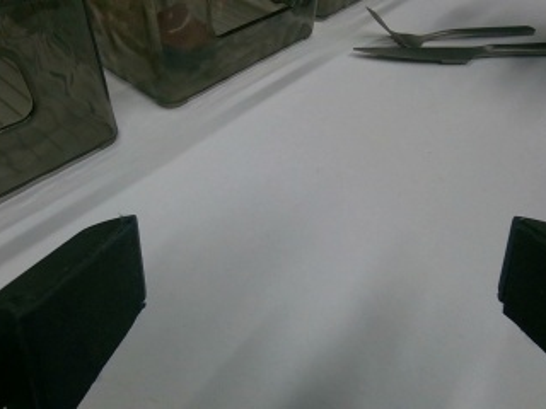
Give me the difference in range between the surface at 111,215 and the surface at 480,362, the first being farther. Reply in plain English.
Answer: Compared with the surface at 480,362, the surface at 111,215 is farther from the lens by 0.032 meters.
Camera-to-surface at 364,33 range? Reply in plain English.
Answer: From the lens, the surface at 364,33 is about 0.307 meters away.
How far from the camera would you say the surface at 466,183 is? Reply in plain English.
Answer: The depth of the surface at 466,183 is 0.204 meters.
